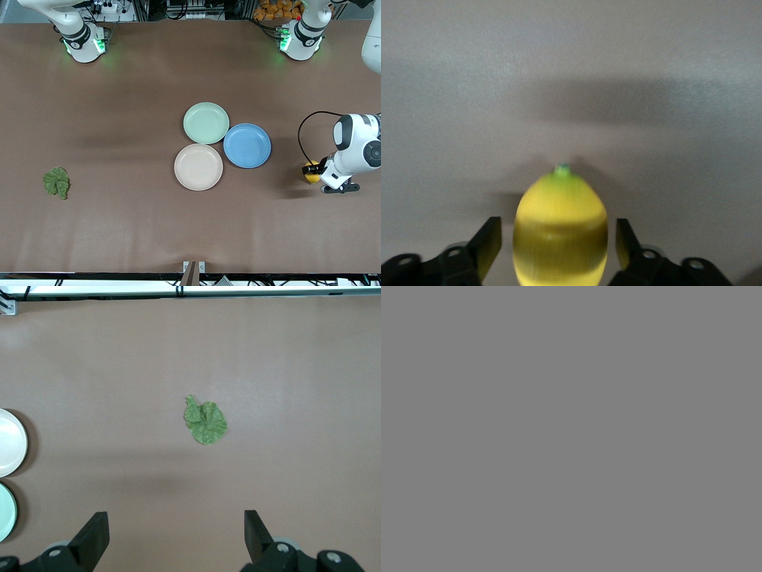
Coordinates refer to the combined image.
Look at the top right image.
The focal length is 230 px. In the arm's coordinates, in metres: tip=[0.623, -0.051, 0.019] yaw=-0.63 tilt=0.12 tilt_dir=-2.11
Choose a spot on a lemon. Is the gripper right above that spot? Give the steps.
Lemon: pixel (560, 229)
Where the gripper would land: (558, 232)
Error right in the image ≈ 0.003 m
Error up in the image ≈ 0.023 m
Image right, in the arm's axes = (cos(yaw), sin(yaw)) = (cos(-0.63), sin(-0.63)) = (0.808, -0.589)
Image up, in the arm's axes = (-sin(yaw), cos(yaw)) = (0.589, 0.808)
Move = error right × image right + error up × image up = 0.003 × (0.808, -0.589) + 0.023 × (0.589, 0.808) = (0.016, 0.017) m
Target = tip + move = (0.623, -0.051) + (0.016, 0.017) = (0.639, -0.034) m
Length of the move = √(0.016² + 0.017²) = 0.023 m
Lined up (within 0.02 m)? 0.023 ≥ 0.02, so no
